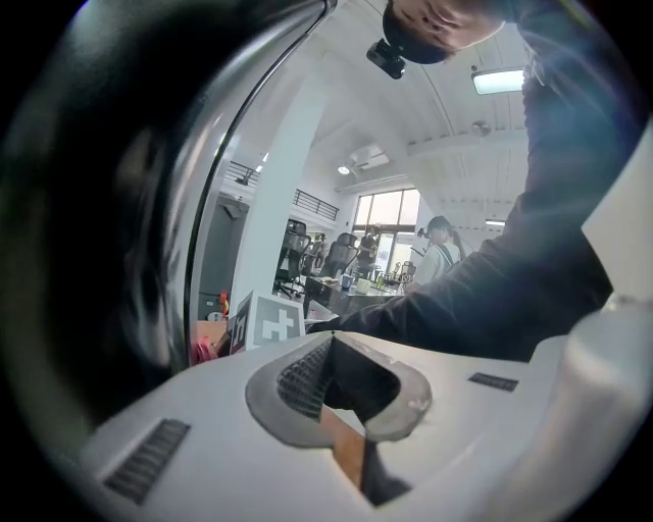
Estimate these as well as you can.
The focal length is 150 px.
Query: Of the point at (267, 187) and the point at (432, 190), which sits deeper in the scene?
Result: the point at (432, 190)
Query: How much distance lies between the point at (432, 190) and the point at (368, 284), point to point? (in cm) Round it. Don't use digits.
Result: two hundred seventy-four centimetres
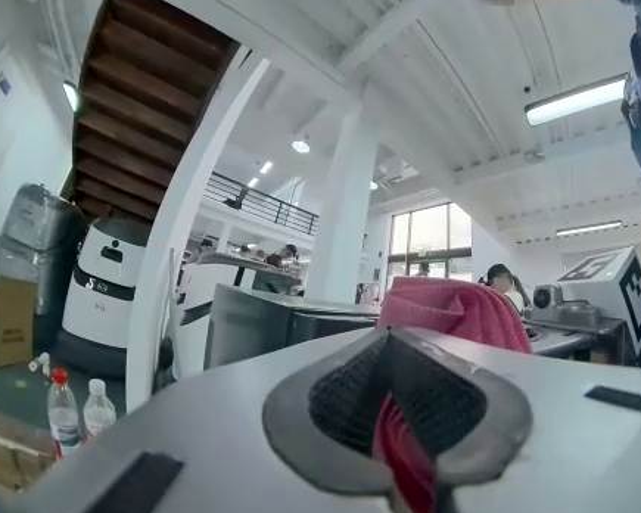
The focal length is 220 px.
Query: Of the point at (376, 39) and the point at (239, 223), which sits deeper in the scene?
Result: the point at (239, 223)
Query: How much distance lies between the point at (501, 55) and the point at (239, 223), point to point? (in cm) Round it. Don't use digits.
Result: six hundred seventy centimetres
